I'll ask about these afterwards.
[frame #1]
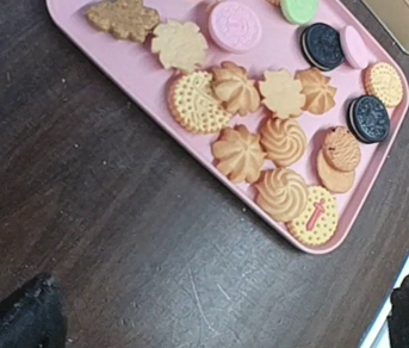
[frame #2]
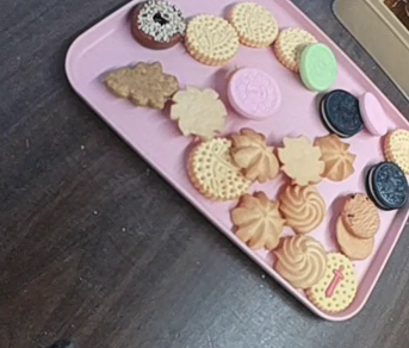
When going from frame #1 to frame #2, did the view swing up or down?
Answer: Up.
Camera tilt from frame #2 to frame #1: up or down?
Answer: Down.
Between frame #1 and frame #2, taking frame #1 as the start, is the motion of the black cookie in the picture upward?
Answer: No.
